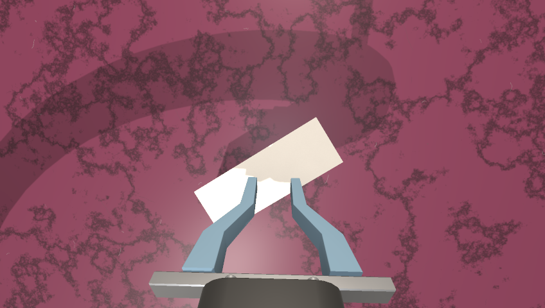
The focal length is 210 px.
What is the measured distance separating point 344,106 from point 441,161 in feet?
0.36

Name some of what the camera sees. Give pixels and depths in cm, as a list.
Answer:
- block (272, 171): 16.4 cm

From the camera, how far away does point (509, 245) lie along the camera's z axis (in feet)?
0.70

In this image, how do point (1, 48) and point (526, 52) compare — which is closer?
point (526, 52)

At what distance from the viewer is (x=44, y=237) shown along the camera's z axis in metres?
0.24

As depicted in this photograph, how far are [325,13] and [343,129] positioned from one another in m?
0.12

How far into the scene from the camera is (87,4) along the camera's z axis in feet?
0.71

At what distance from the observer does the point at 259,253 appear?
22.6cm

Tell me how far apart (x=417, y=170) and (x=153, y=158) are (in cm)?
27.1

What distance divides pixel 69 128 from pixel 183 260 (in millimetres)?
187

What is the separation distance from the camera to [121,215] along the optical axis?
23.1 cm

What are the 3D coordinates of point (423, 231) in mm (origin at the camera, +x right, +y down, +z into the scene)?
(153, 79, 216)

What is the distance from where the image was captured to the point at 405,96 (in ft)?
0.68

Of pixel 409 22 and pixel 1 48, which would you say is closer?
pixel 409 22

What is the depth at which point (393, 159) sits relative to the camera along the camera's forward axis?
8.38 inches

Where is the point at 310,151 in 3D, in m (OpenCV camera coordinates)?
(0.028, -0.002, 0.161)

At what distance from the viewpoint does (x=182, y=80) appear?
8.59 inches

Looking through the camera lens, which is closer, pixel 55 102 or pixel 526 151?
pixel 526 151
